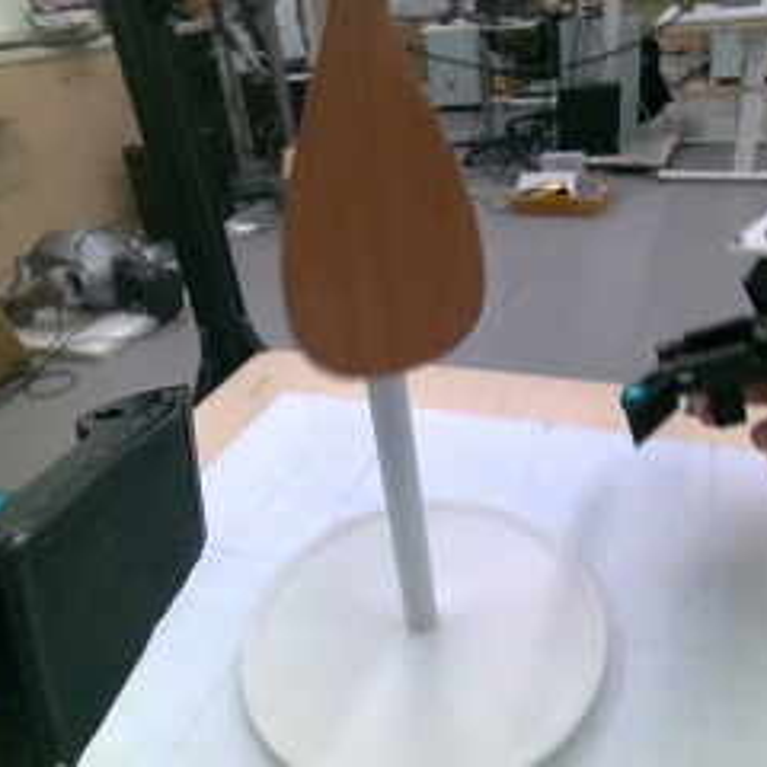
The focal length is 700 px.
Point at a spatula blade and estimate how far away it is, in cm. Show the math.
Location: (381, 193)
Edge pixels: (289, 188), (464, 188)
Span in the image = 464 - 289 = 175 px
Real span ≈ 6.2 cm
Distance from the camera = focal length · real span / span in the image = 700 · 6.2 / 175 = 24.8 cm
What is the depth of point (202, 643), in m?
0.411
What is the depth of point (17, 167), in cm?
263.2
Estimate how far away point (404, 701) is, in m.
0.356
